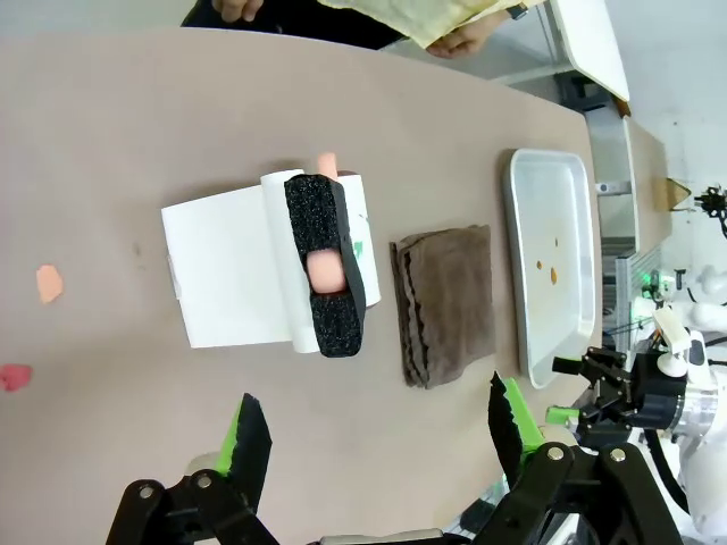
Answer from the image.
The roller at pixel (x=324, y=261) vs the spot at (x=419, y=491), which is nearer the lens?
=> roller at pixel (x=324, y=261)
Give me the depth of the spot at (x=206, y=263). Use centimetres. Number only.
=> 26.0
Range to the spot at (x=464, y=500)? Use centimetres. Number only.
=> 53.0
Could you estimate how far the spot at (x=440, y=108) is from the camera? Use centimetres. Number only.
=> 45.1
Report the depth value at the spot at (x=52, y=447). Use centimetres. Number only.
=> 20.8
Looking at this photo, what's the depth of the spot at (x=679, y=170)? Use centimetres. Number only.
=> 302.8
